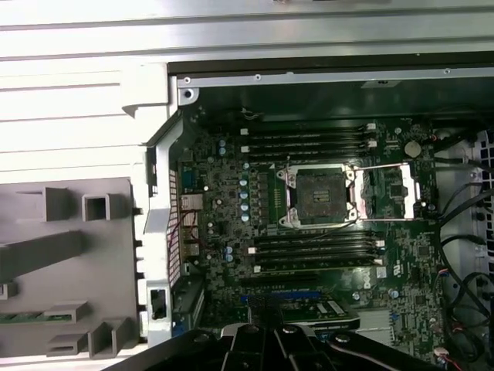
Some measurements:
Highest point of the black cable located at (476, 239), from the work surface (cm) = 2.4
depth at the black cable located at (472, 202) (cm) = 32.7
